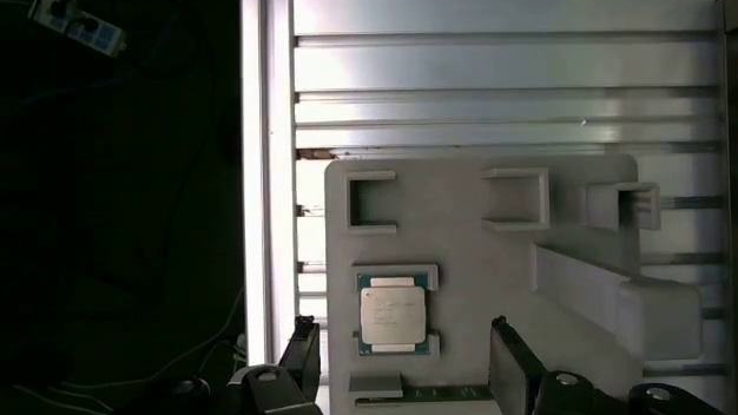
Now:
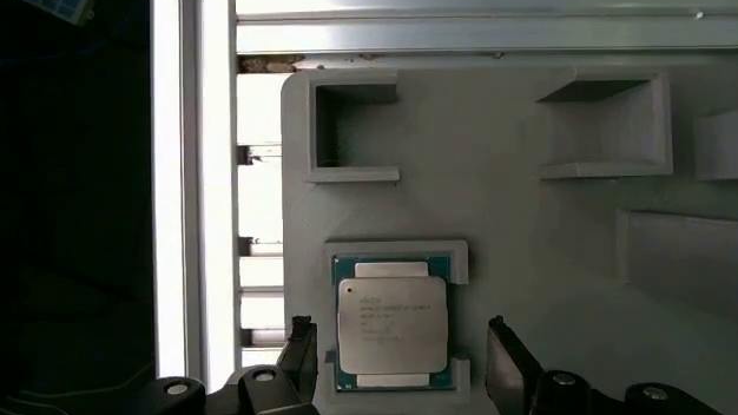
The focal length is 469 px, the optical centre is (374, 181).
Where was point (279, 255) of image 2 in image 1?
[323, 272]
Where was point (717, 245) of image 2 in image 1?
[565, 271]
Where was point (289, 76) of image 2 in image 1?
[329, 162]
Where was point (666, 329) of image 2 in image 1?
[561, 317]
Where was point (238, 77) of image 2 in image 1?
[297, 162]
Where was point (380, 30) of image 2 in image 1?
[384, 132]
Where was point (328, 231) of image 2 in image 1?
[354, 259]
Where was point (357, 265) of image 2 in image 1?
[372, 279]
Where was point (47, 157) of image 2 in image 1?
[85, 174]
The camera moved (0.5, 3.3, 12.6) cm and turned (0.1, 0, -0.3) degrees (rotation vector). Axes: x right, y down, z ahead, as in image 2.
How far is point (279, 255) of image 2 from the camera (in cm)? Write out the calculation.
Match in image 1: (323, 272)
Lens distortion: small
Without the rotation = (323, 272) rotated by (-0.1, 0, 0.3) degrees = (323, 273)
Shift in x = 323 - 279 = 44 px
Pixels from centre = 323 - 374 = -51 px
Depth = (focal length × move right - pixels from centre × move ahead) / shift = (469 × 0.5 - (-51) × 12.6) / 44 = (234.5 - (-642.6)) / 44 = 877.1 / 44 = 19.9 cm
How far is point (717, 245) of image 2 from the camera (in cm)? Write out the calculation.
Match in image 1: (565, 271)
Lens distortion: small
Without the rotation = (565, 271) rotated by (-0.1, 0, 0.3) degrees = (565, 273)
Shift in x = 565 - 717 = -152 px
Pixels from centre = 565 - 374 = 191 px
Depth = (focal length × move right - pixels from centre × move ahead) / shift = (469 × 0.5 - 191 × 12.6) / (-152) = (234.5 - 2406.6) / (-152) = -2172.1 / (-152) = 14.3 cm
